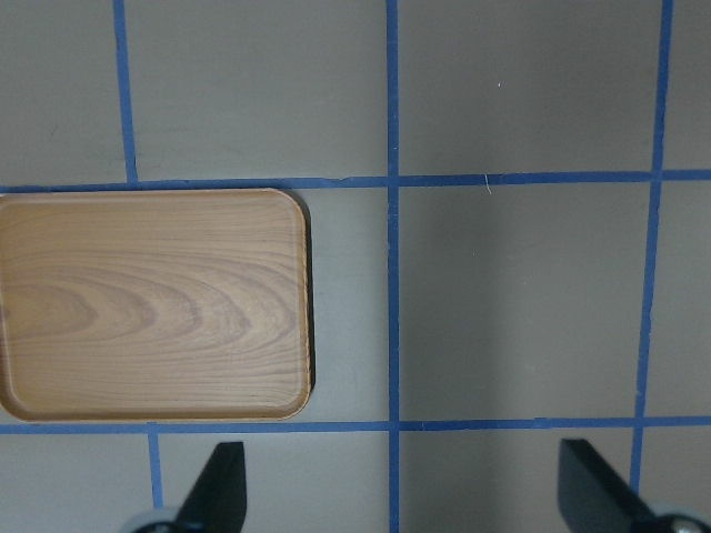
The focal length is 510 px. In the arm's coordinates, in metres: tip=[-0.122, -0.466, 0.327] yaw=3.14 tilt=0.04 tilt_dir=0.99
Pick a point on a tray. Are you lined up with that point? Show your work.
Tray: pixel (153, 305)
Spot straight below the gripper: (379, 280)
Offset right in the picture ≈ -0.218 m
Offset up in the picture ≈ -0.023 m
Picture right, in the arm's axes = (cos(yaw), sin(yaw)) = (cos(3.14), sin(3.14)) = (-1.000, 0.002)
Picture up, in the arm's axes = (-sin(yaw), cos(yaw)) = (-0.002, -1.000)
Move = offset right × picture right + offset up × picture up = -0.218 × (-1.000, 0.002) + (-0.023) × (-0.002, -1.000) = (0.218, 0.023) m
New position = tip + move = (-0.122, -0.466) + (0.218, 0.023) = (0.096, -0.443) m
Length of the move = √(0.218² + 0.023²) = 0.219 m
Lined up (within 0.02 m)? 0.219 ≥ 0.02, so no
